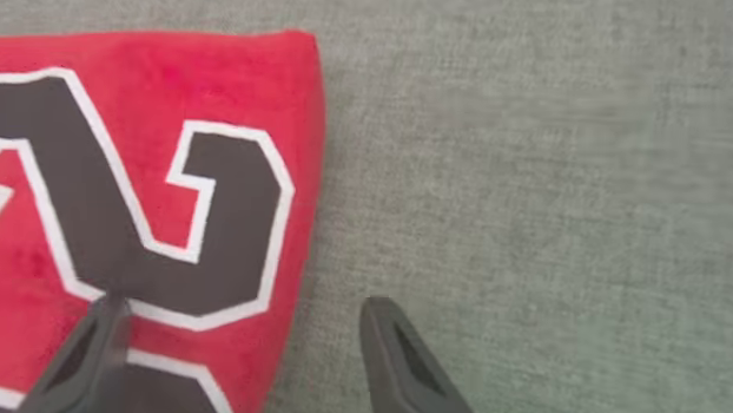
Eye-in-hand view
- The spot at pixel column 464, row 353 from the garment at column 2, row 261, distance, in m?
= 0.088
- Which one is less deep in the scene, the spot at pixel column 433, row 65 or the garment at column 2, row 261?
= garment at column 2, row 261
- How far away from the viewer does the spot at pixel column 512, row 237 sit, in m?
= 0.125
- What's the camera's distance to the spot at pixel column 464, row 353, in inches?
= 4.6
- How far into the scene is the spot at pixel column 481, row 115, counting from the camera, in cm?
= 13.6
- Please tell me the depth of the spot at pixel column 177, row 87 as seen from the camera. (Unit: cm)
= 11.6
